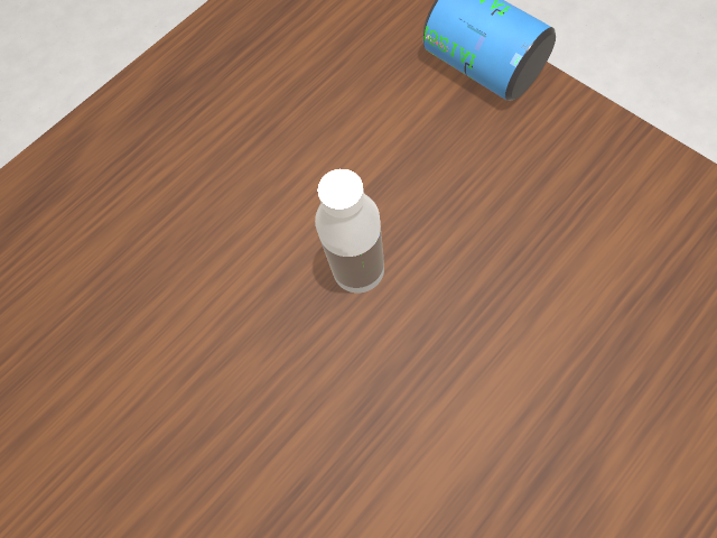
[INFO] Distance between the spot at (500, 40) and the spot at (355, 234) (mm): 251 mm
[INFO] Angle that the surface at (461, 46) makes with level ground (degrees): 67 degrees
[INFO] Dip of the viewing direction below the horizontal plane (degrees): 69 degrees
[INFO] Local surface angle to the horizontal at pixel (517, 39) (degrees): 20 degrees
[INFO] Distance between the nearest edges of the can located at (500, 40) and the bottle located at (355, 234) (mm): 192 mm
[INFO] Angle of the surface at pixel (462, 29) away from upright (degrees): 45 degrees
